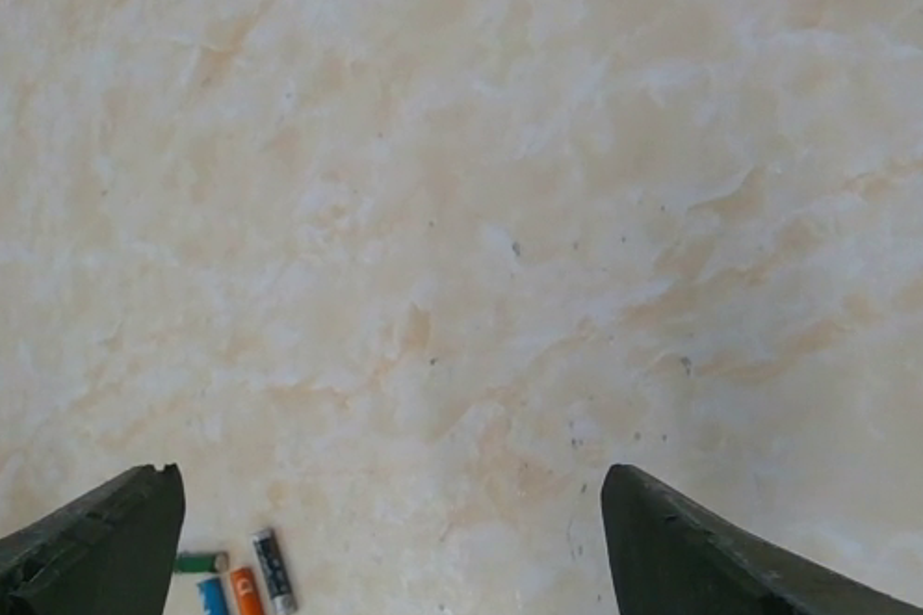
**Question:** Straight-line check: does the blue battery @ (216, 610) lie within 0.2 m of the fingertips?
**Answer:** No

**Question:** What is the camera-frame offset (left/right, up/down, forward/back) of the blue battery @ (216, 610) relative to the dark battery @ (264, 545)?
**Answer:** Left: 0.027 m, then down: 0.037 m, then forward: 0.016 m

